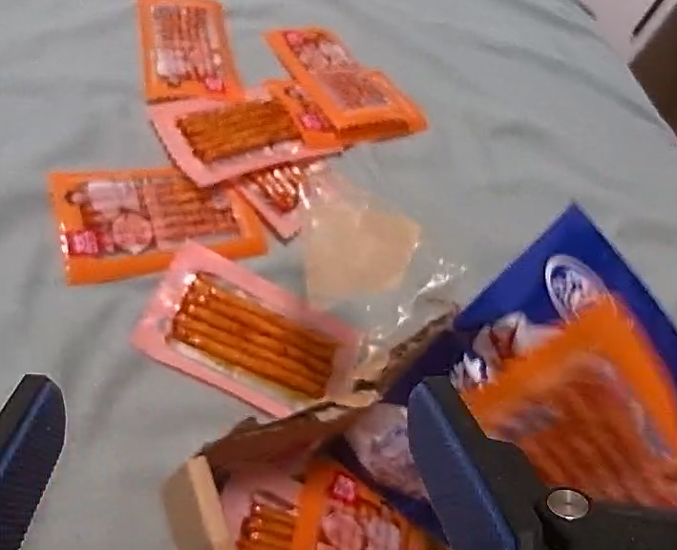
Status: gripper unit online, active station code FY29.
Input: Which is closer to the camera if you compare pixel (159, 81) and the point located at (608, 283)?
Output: The point located at (608, 283) is closer.
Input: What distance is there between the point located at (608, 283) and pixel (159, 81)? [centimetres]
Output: I get 28.8 cm.
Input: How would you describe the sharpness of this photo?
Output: Somewhat soft, with blurred areas.
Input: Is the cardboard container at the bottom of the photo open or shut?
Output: The cardboard container is open.
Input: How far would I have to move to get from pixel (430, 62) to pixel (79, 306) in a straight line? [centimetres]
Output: Roughly 35.0 cm.
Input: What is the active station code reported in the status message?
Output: The active station code is FY29.
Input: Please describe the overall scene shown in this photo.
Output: Several small orange and pink snack packets with clear windows lie scattered on a pale grey-blue fabric surface. In the lower part of the view there is a cardboard box with more packets in and around it, along with a dark blue printed item. The dark jaws of a gripper are visible at the bottom of the frame.
